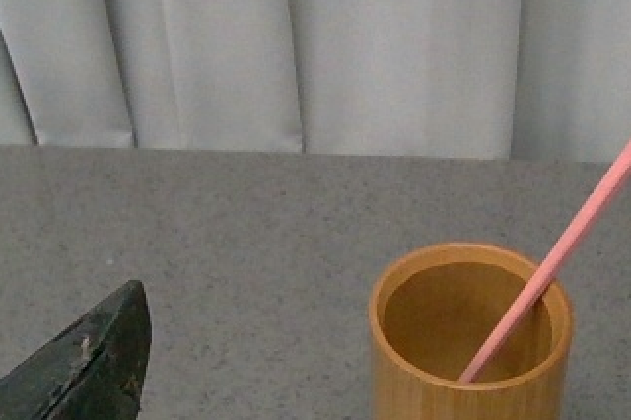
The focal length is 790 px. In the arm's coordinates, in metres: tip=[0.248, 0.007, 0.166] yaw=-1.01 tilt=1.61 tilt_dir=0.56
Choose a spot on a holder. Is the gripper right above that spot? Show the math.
Holder: pixel (470, 415)
Where the gripper would land: below the picture
Offset right in the picture ≈ 0.016 m
Offset up in the picture ≈ 0.125 m
Picture right, in the arm's axes = (cos(yaw), sin(yaw)) = (cos(-1.01), sin(-1.01)) = (0.532, -0.847)
Picture up, in the arm's axes = (-sin(yaw), cos(yaw)) = (0.847, 0.532)
Move = offset right * picture right + offset up * picture up = 0.016 * (0.532, -0.847) + 0.125 * (0.847, 0.532) = (0.114, 0.053) m
New position = tip + move = (0.248, 0.007) + (0.114, 0.053) = (0.362, 0.060) m
Distance to move = sqrt(0.114^2 + 0.053^2) = 0.126 m
Lined up (within 0.02 m)? 0.126 >= 0.02, so no
